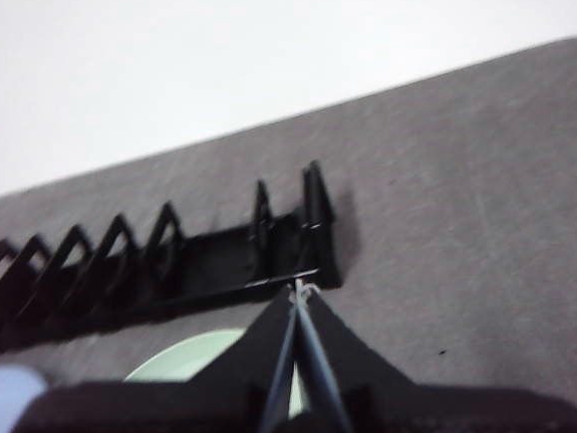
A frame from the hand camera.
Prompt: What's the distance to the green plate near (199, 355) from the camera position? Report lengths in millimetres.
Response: It's about 399 mm away.

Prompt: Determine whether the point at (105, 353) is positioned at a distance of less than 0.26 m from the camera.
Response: nope

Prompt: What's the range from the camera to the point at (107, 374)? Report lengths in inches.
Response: The camera is 17.1 in from the point at (107, 374).

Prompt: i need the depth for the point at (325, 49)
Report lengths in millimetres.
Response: Close to 712 mm.

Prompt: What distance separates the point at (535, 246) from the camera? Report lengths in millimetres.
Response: Estimated at 394 mm.

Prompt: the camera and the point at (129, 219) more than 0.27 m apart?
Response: yep

